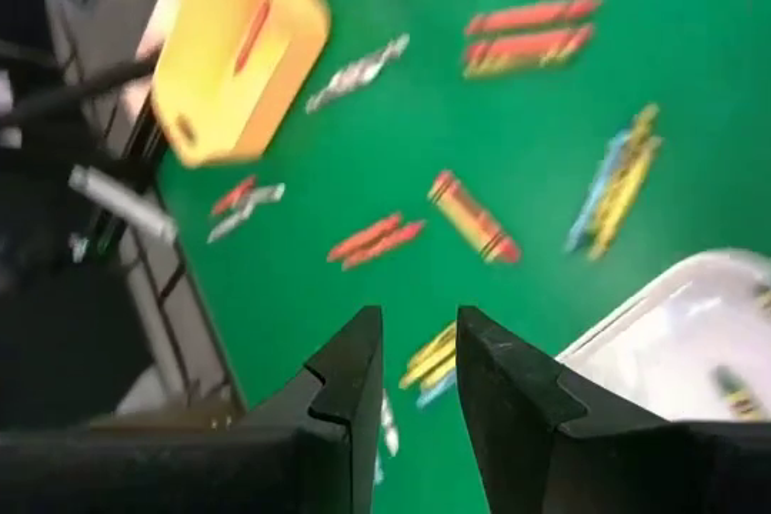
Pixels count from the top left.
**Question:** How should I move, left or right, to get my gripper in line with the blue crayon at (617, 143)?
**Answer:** right

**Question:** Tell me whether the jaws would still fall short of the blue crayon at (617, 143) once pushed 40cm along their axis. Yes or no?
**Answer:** no

